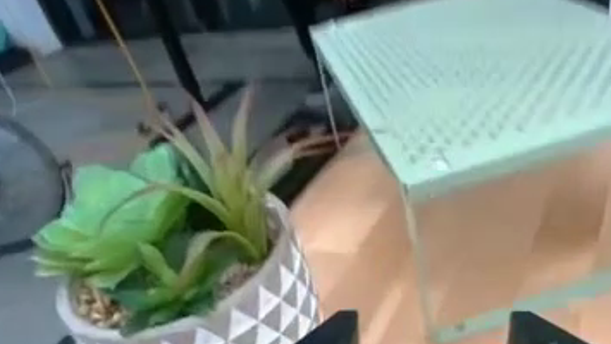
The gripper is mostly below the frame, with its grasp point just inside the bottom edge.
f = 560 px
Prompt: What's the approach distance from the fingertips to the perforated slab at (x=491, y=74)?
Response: That'd be 306mm.

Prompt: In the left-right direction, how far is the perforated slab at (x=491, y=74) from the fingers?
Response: About 66mm right.

